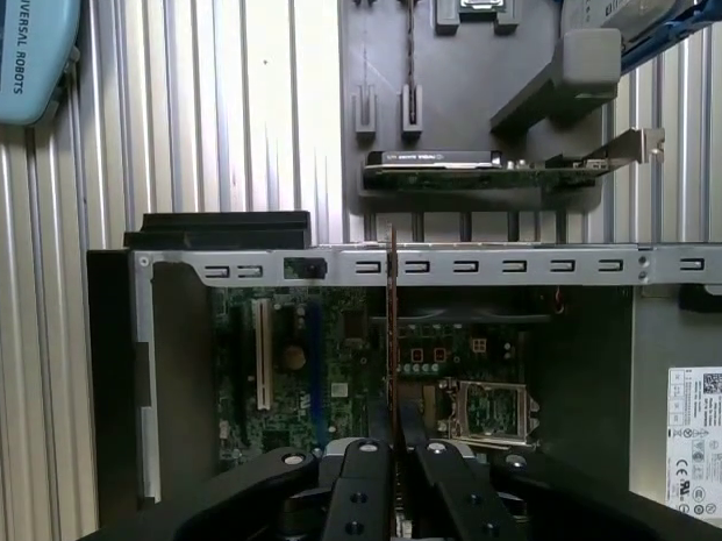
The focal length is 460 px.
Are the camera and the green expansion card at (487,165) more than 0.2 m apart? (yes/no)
yes
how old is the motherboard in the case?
Can't tell its age from the photo.
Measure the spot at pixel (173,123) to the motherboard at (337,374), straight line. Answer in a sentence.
It comes to 0.243 m.
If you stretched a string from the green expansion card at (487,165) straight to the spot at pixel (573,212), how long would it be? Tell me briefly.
~0.125 m
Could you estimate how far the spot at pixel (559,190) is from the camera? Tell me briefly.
Roughly 0.351 m.
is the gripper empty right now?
No, it's holding a thin board edge-on between its fingers.
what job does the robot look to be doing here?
It looks like it's assembling or taking apart a desktop computer.
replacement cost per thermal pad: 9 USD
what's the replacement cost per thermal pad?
9 USD
